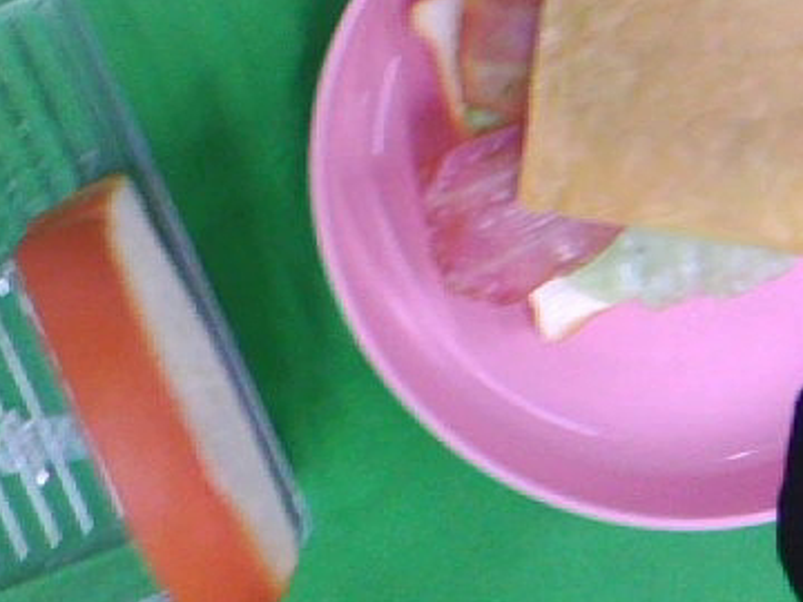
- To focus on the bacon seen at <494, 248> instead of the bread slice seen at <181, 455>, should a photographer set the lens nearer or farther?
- Farther.
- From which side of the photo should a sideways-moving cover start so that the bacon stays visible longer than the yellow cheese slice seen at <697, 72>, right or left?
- Right.
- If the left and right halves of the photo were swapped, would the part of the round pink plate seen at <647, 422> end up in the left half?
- Yes.
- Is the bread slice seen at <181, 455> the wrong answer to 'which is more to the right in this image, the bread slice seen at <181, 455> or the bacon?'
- Yes.
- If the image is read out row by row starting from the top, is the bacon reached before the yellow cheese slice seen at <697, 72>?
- No.
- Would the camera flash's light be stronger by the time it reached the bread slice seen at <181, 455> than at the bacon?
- Yes.
